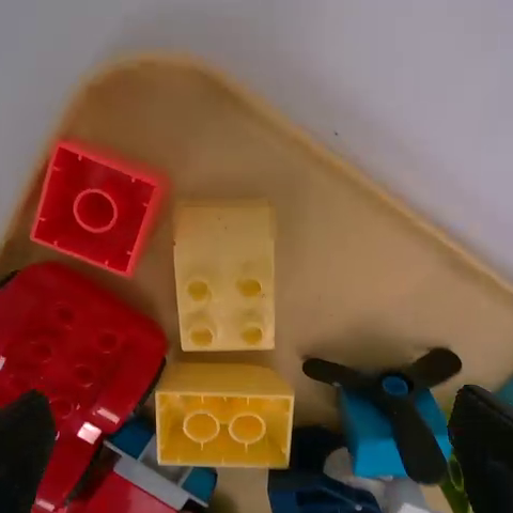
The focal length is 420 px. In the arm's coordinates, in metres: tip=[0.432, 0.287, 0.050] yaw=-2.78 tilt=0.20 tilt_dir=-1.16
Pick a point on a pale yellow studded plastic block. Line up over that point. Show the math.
Pale yellow studded plastic block: pixel (224, 273)
Where the gripper would land: (254, 327)
Error right in the picture ≈ -0.010 m
Error up in the picture ≈ 0.020 m
Picture right, in the arm's axes = (cos(yaw), sin(yaw)) = (cos(-2.78), sin(-2.78)) = (-0.935, -0.354)
Picture up, in the arm's axes = (-sin(yaw), cos(yaw)) = (0.354, -0.935)
Move = error right * picture right + error up * picture up = -0.010 * (-0.935, -0.354) + 0.020 * (0.354, -0.935) = (0.016, -0.015) m
New position = tip + move = (0.432, 0.287) + (0.016, -0.015) = (0.448, 0.272) m
Length of the move = sqrt(0.016^2 + (-0.015)^2) = 0.022 m
Lined up before the move (within 0.02 m)? 0.022 >= 0.02, so no
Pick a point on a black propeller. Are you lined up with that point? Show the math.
Black propeller: pixel (413, 433)
Where the gripper would land: (254, 327)
Error right in the picture ≈ 0.052 m
Error up in the picture ≈ -0.030 m
Picture right, in the arm's axes = (cos(yaw), sin(yaw)) = (cos(-2.78), sin(-2.78)) = (-0.935, -0.354)
Picture up, in the arm's axes = (-sin(yaw), cos(yaw)) = (0.354, -0.935)
Move = error right * picture right + error up * picture up = 0.052 * (-0.935, -0.354) + (-0.030) * (0.354, -0.935) = (-0.059, 0.010) m
New position = tip + move = (0.432, 0.287) + (-0.059, 0.010) = (0.373, 0.297) m
Length of the move = sqrt((-0.059)^2 + 0.010^2) = 0.060 m
Lined up (within 0.02 m)? 0.060 >= 0.02, so no
